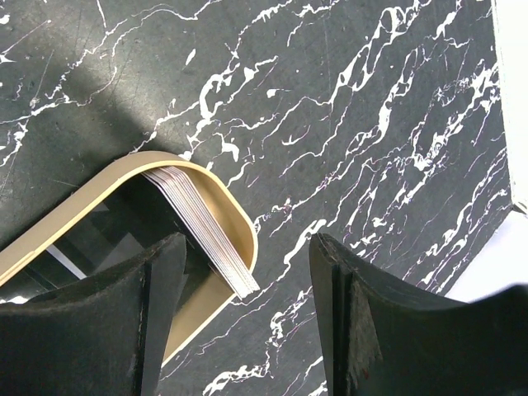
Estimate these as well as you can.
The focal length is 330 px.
Does the credit cards at 202,223 surpass 3 centimetres in width? (yes/no) Answer: No.
Give the depth of the credit cards at 202,223 relative to the camera. Answer: 15.7 centimetres.
depth from camera for the tan tray at 49,227 Answer: 14.8 centimetres.
